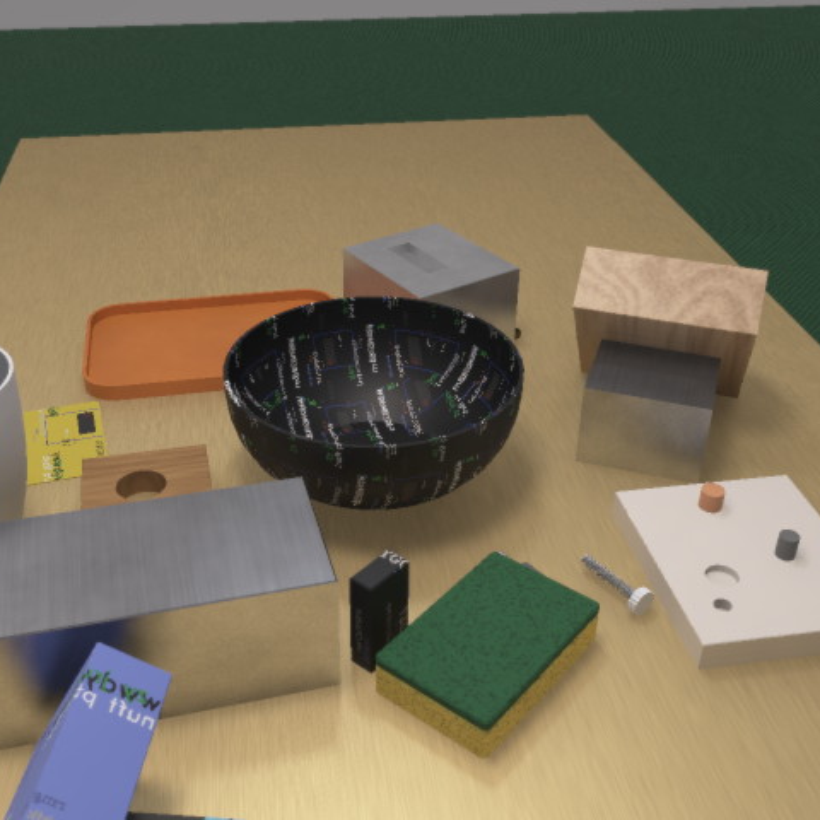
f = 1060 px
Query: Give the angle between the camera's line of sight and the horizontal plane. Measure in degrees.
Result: 32°
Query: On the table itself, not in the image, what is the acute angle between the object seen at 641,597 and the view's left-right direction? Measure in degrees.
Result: 53°
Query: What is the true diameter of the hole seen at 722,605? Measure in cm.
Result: 1.0 cm
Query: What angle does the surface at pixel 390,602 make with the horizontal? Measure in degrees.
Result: 90°
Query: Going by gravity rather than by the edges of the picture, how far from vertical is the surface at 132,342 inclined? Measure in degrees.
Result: 90°
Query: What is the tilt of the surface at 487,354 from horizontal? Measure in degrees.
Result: 82°
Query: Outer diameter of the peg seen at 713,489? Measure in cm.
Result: 1.3 cm
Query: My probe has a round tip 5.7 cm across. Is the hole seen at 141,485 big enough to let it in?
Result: nope
